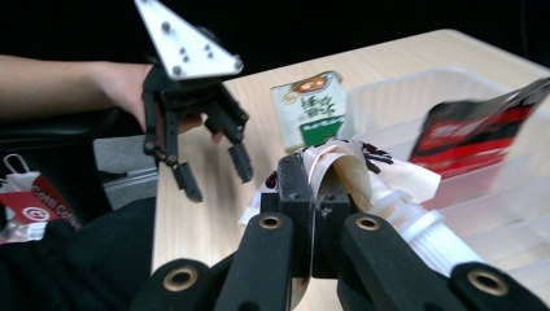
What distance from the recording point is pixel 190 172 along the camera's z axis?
0.841 ft

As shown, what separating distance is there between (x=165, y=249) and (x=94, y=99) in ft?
0.700

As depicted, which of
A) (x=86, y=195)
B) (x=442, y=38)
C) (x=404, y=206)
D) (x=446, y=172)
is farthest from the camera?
(x=442, y=38)

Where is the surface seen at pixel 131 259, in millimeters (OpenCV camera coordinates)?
(-165, 121, 324)

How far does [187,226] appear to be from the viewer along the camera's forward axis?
30.8cm

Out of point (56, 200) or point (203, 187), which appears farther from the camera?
point (56, 200)

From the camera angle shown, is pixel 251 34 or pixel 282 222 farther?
pixel 251 34

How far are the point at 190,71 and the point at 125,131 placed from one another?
1.250 metres

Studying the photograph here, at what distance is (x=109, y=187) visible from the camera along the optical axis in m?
1.334

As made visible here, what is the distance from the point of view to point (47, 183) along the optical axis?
1.012 m

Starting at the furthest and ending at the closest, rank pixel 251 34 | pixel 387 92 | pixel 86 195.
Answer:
pixel 251 34 > pixel 86 195 > pixel 387 92

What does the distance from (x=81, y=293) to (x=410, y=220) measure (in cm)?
34.8

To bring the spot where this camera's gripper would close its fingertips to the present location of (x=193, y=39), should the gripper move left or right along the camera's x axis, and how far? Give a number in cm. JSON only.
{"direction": "left", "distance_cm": 7.6}

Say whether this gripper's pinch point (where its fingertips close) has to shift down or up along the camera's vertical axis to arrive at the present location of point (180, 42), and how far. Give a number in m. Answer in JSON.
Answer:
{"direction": "up", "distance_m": 0.099}

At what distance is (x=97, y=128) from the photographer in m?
0.380

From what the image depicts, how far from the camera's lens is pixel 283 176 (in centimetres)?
9.1

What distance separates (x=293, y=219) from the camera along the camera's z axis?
0.252 feet

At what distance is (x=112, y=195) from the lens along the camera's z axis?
1.299 m

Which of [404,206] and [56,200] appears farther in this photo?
[56,200]

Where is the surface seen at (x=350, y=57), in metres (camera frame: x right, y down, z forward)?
(0.150, -0.193, 0.553)

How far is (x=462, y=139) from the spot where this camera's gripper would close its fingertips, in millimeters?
164

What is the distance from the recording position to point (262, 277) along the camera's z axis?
5.3 cm

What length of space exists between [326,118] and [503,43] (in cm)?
133.2

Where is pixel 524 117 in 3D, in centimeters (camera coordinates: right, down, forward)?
(18.7, -2.9, 21.0)

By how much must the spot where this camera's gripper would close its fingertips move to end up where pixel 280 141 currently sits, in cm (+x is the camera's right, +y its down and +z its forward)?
(0.0, -2.5, 27.9)

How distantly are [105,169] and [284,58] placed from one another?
1.042m

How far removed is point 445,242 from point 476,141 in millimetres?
171
